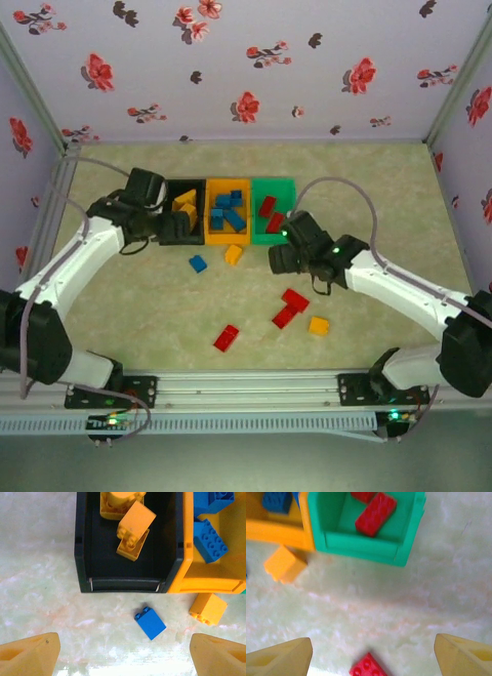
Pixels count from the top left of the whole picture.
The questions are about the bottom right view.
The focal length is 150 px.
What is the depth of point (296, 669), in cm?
7.6
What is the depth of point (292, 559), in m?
0.20
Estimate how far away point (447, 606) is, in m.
0.21
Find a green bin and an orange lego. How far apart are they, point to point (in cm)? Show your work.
Green bin: at (361, 545), depth: about 18.6 cm
Orange lego: at (284, 564), depth: about 20.0 cm
Offset in the image plane: about 10.6 cm
Depth offset = 20.0 - 18.6 = 1.4 cm
Distance = sqrt(offset in the image plane^2 + depth offset^2) = sqrt(10.6^2 + 1.4^2) = 10.7 cm
